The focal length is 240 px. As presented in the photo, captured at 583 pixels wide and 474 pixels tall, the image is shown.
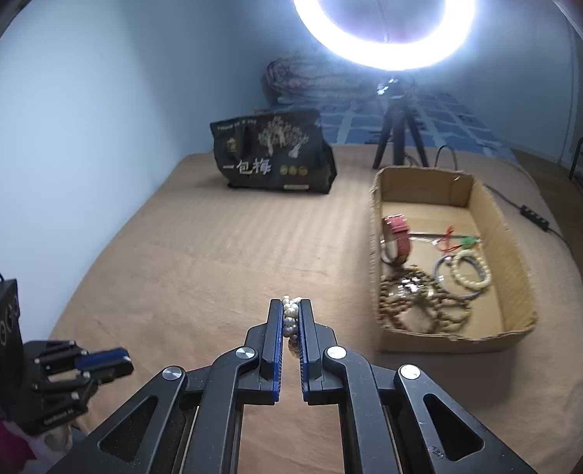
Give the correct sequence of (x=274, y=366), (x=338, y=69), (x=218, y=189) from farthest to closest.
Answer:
(x=338, y=69), (x=218, y=189), (x=274, y=366)

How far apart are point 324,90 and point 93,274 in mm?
1128

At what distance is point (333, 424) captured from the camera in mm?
162

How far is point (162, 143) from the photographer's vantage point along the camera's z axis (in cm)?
58.7

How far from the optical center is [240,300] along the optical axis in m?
0.284

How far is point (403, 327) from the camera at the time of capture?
8.12 inches

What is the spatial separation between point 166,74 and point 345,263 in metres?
0.725

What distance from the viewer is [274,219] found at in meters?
0.387

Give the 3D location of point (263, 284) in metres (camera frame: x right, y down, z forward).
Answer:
(-0.036, 0.060, 0.295)

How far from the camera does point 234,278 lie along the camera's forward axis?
31.2 centimetres

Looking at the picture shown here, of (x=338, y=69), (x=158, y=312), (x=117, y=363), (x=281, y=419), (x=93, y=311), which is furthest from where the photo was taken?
(x=338, y=69)

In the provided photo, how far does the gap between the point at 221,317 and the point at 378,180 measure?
0.285 meters

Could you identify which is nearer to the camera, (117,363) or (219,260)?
(117,363)

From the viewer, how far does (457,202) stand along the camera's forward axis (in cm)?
31.6

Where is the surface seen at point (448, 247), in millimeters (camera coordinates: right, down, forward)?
(208, 12, 267)

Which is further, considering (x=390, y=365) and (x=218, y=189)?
(x=218, y=189)

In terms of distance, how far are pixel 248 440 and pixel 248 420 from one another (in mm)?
23

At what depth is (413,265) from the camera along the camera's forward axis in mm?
262

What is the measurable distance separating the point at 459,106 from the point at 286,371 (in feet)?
4.140

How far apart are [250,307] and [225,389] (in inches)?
8.71

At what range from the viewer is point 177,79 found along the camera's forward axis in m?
0.568

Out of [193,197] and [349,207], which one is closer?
[349,207]

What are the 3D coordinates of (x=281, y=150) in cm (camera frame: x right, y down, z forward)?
(-1.7, -15.2, 39.8)
